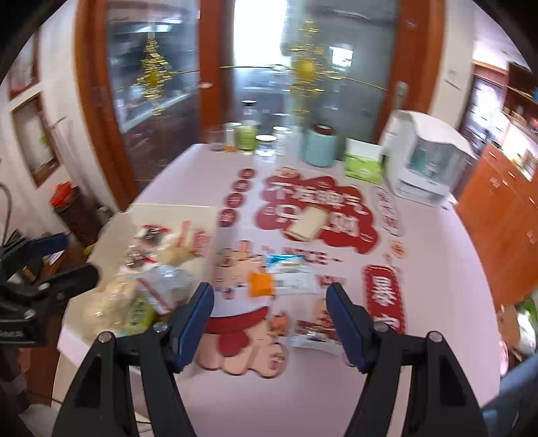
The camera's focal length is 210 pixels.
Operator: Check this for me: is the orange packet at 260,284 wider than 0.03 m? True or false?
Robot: true
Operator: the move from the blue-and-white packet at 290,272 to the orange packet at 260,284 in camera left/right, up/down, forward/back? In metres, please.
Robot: left 0.05 m; down 0.02 m; back 0.02 m
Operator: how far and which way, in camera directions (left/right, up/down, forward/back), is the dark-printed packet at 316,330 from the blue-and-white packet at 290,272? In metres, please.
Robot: right 0.04 m; down 0.09 m; back 0.07 m
